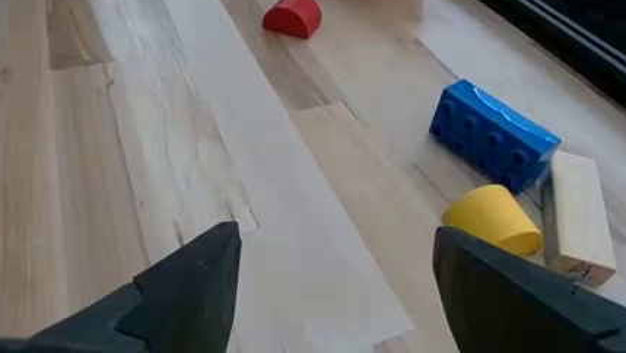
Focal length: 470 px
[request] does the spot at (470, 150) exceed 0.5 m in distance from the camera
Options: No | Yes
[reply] No
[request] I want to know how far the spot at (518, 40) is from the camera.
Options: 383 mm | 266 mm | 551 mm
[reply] 383 mm
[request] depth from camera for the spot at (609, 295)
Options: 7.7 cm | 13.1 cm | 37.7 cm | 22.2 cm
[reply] 22.2 cm
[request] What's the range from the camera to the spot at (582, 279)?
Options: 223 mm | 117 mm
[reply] 223 mm
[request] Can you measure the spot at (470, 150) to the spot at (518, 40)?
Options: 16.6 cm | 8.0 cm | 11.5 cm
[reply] 16.6 cm
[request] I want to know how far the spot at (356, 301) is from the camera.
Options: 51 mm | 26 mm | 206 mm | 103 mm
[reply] 206 mm
